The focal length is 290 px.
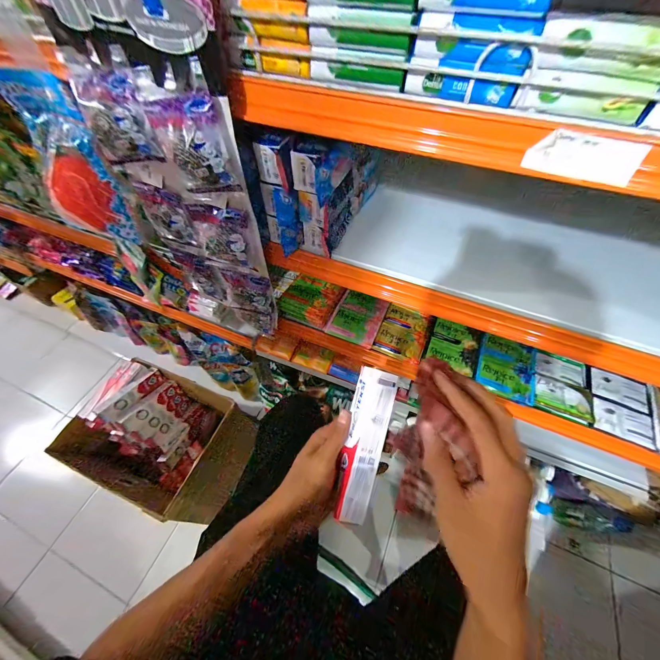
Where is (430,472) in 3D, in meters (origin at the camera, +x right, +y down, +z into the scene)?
(0.085, 0.120, 0.245)

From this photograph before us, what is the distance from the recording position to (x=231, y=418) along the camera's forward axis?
738 millimetres

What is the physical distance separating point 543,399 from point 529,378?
3.8 centimetres

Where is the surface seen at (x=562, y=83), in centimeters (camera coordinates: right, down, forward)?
(16.9, -18.0, 21.3)

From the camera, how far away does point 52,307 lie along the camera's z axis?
1.265m

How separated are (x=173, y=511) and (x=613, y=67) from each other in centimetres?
91.4

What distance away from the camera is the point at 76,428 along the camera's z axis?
2.292 ft

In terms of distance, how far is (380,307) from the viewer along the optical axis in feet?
1.907

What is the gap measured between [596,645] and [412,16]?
4.151 ft

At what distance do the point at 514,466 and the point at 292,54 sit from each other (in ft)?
1.294

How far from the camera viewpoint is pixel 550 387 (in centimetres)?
50.3

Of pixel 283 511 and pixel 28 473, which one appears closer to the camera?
pixel 283 511

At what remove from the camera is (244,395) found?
0.965 m

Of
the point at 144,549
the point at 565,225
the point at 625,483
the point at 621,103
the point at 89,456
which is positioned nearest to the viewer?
the point at 621,103

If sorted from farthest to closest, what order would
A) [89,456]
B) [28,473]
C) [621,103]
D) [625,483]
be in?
[28,473] > [89,456] > [625,483] > [621,103]

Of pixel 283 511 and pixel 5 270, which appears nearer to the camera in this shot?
pixel 283 511

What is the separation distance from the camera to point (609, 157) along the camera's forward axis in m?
0.222

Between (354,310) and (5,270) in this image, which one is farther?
(5,270)

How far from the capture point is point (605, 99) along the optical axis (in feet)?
0.693

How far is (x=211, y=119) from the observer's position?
0.282m

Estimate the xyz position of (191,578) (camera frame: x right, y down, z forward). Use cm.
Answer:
(-14.7, 26.3, 30.9)

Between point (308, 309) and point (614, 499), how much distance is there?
0.882 metres

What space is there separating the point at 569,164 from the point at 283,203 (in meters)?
0.295
